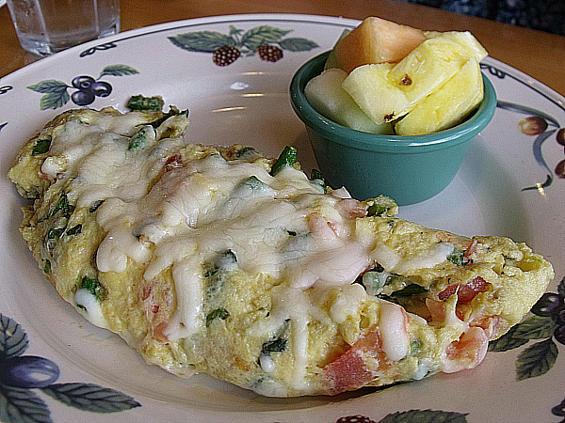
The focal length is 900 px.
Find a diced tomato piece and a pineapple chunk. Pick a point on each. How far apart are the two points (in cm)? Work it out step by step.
Diced tomato piece: at (354, 365), depth ≈ 29.5 cm
Pineapple chunk: at (411, 76), depth ≈ 36.1 cm
Gap across the image ≈ 10.8 cm
Depth gap = 36.1 - 29.5 = 6.6 cm
Distance = √(gap across the image² + depth gap²) = √(10.8² + 6.6²) = 12.7 cm
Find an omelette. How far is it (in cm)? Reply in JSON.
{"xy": [257, 261], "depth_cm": 30.4}
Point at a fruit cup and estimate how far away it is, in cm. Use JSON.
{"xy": [386, 153], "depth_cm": 37.1}
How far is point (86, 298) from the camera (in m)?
0.314
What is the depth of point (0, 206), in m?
0.370
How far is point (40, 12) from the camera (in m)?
0.476
